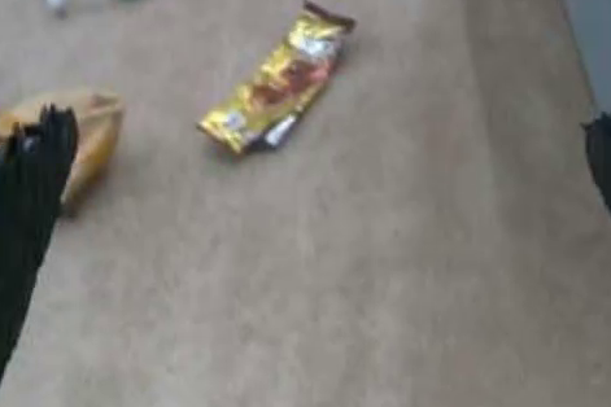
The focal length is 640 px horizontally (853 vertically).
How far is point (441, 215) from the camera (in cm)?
58.0
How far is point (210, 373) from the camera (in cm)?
50.5
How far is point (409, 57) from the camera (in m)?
0.731
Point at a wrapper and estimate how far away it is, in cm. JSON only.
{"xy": [279, 79], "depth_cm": 71.3}
